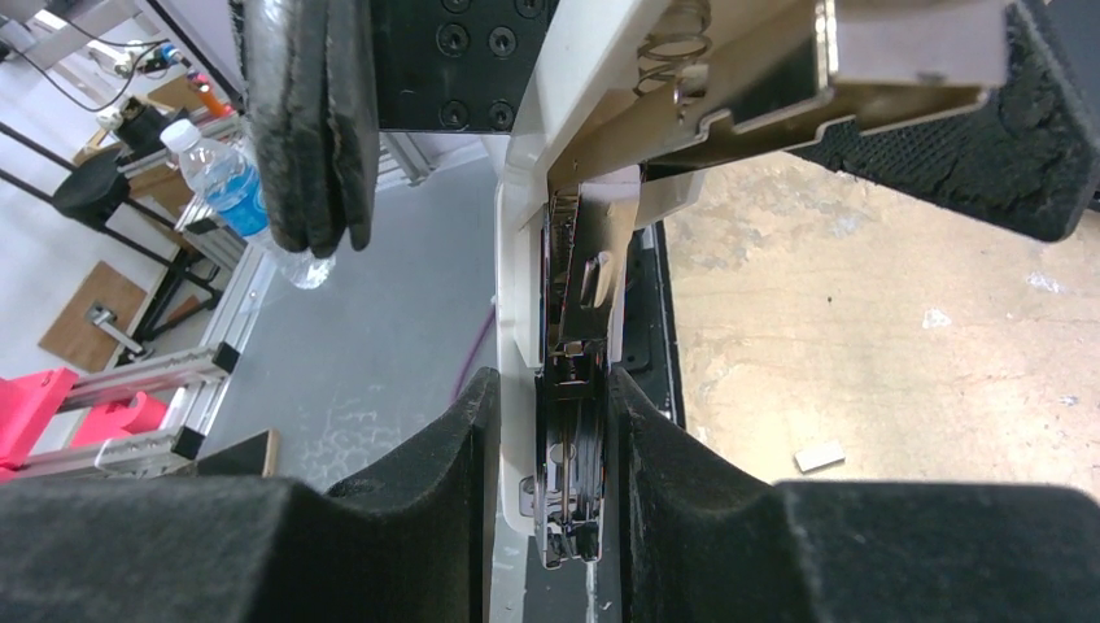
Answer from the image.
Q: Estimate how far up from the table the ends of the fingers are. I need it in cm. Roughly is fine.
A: 26
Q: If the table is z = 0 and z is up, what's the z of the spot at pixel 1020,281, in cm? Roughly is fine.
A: 0
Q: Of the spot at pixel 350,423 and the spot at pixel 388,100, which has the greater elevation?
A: spot at pixel 388,100
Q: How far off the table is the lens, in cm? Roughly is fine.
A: 38
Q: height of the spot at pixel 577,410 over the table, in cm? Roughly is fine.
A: 27
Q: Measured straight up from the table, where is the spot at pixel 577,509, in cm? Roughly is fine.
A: 25
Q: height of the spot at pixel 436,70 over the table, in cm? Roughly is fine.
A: 33
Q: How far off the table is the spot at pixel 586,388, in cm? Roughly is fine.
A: 27
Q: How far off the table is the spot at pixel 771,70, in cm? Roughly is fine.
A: 34
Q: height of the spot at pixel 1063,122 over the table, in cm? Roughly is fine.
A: 32
